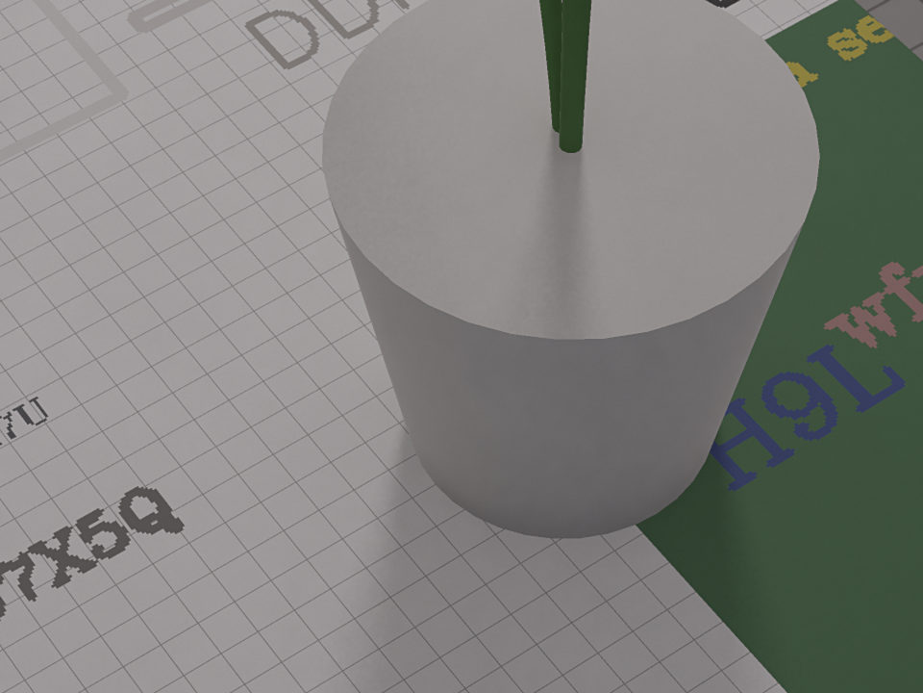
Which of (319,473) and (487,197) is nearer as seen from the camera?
(487,197)

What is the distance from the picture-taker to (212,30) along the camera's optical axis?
24.04 inches

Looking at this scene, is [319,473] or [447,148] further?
[319,473]

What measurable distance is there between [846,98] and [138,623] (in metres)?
0.198

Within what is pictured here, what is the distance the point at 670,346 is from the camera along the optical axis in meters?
0.464

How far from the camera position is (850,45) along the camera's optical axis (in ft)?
1.988

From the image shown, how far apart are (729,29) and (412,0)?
133 mm

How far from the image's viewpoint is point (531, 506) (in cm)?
51.5

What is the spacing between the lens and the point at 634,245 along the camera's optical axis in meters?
0.467

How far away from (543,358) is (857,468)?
100 millimetres

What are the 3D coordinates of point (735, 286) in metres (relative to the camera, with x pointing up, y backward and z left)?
(0.010, -0.462, -0.047)

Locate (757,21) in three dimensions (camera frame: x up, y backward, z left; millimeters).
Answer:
(73, -611, -66)

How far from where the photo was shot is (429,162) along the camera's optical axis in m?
0.480

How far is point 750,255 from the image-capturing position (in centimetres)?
46.6

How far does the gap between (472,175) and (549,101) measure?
0.022 metres

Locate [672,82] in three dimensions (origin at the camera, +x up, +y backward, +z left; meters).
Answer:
(0.048, -0.491, -0.038)

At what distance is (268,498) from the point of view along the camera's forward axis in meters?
0.532

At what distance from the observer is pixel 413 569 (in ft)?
1.712

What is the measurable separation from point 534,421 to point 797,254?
0.356 ft
